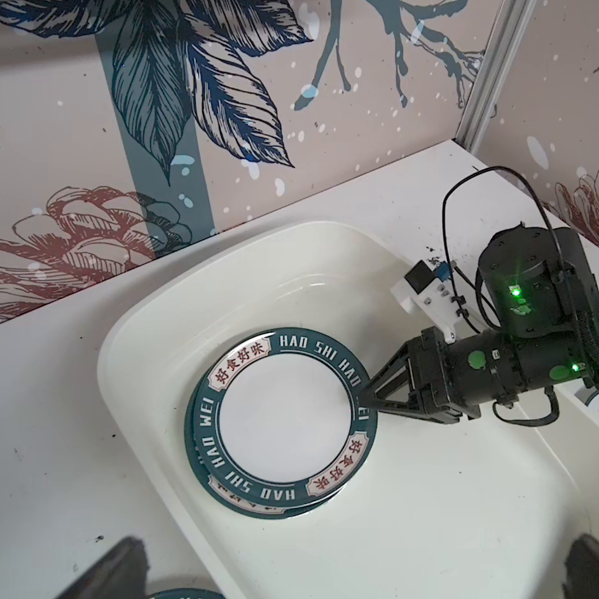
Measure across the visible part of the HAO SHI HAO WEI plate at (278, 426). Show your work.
True span ≈ 17.7 cm
Opposite edges: (250, 337), (315, 504)
Apparent span = √((315 − 250)² + (504 − 337)²) = 179 px
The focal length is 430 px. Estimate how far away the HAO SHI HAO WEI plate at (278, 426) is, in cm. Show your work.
Distance = focal length × true span ÷ apparent span = 430 × 17.7 ÷ 179 = 42.5 cm
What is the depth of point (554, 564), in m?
0.41
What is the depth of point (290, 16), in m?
0.50
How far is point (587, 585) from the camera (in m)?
0.09
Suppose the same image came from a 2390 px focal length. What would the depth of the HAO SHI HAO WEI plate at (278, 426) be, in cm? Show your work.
Distance = focal length × true span ÷ apparent span = 2390 × 17.7 ÷ 179 = 236.3 cm
